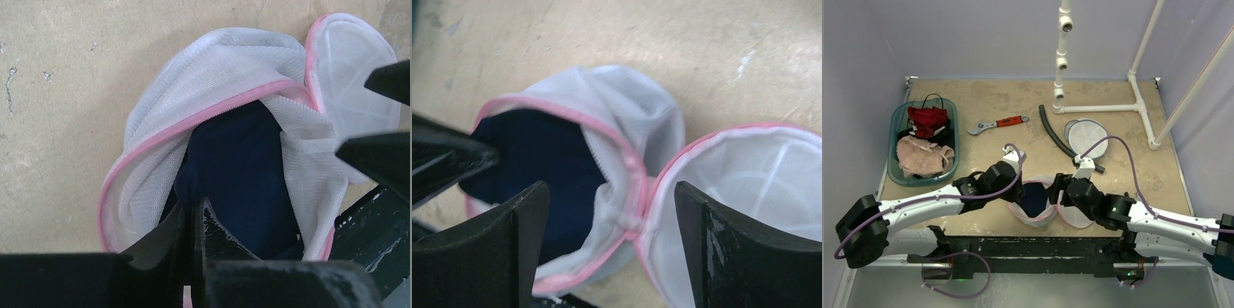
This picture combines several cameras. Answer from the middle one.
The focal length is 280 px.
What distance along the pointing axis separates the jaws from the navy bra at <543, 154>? About 52 mm.
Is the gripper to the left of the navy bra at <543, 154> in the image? No.
